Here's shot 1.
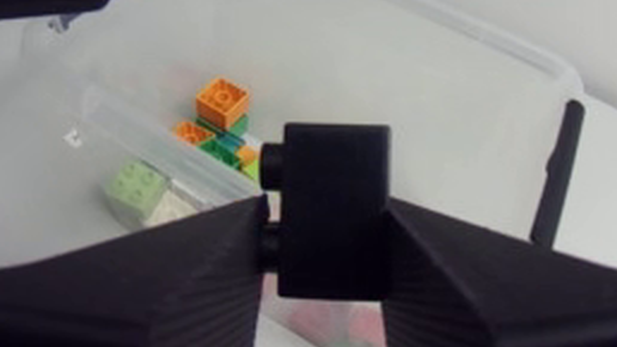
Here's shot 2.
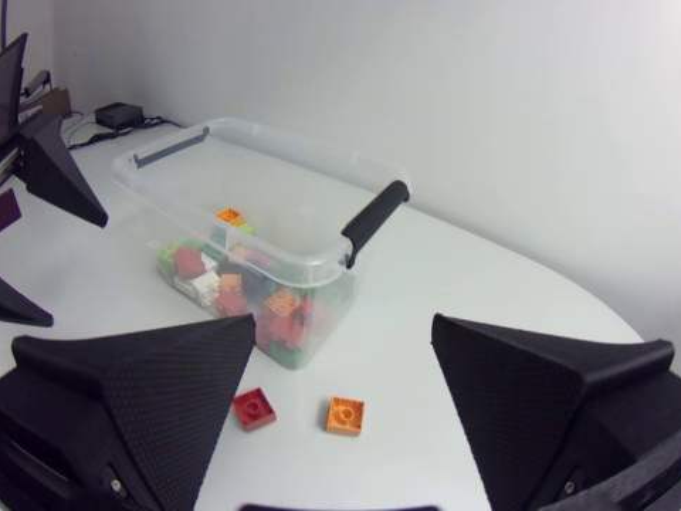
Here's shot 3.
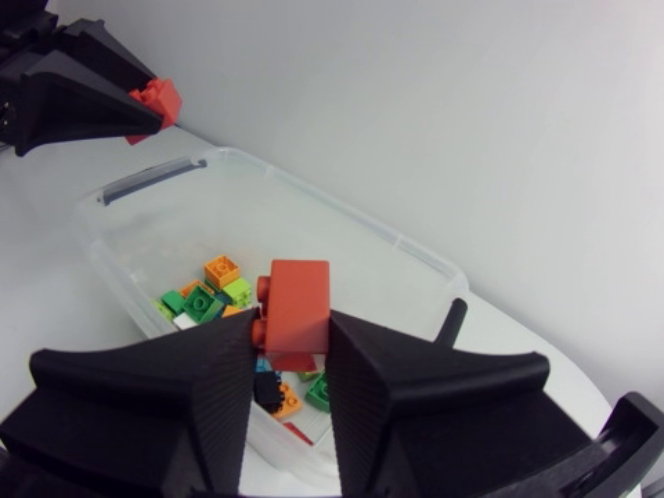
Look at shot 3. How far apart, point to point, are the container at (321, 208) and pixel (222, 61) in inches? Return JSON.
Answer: {"answer_in": 21.9}
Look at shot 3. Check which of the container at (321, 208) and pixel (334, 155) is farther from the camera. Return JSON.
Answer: {"answer": "pixel (334, 155)"}
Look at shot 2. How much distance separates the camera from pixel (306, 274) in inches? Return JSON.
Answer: {"answer_in": 7.6}
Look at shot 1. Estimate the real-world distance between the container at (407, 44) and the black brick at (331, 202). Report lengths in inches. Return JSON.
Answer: {"answer_in": 10.4}
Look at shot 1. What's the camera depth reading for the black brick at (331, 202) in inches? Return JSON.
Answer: {"answer_in": 4.0}
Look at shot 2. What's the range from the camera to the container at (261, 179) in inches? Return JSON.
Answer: {"answer_in": 16.2}
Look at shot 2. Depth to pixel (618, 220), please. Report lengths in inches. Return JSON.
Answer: {"answer_in": 16.2}
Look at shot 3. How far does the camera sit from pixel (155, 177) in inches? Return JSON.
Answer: {"answer_in": 10.2}
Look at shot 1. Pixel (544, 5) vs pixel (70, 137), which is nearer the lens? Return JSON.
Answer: {"answer": "pixel (70, 137)"}
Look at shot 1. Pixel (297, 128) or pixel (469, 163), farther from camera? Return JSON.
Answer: {"answer": "pixel (469, 163)"}
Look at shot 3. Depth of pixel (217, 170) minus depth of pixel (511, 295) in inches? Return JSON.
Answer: {"answer_in": -6.7}
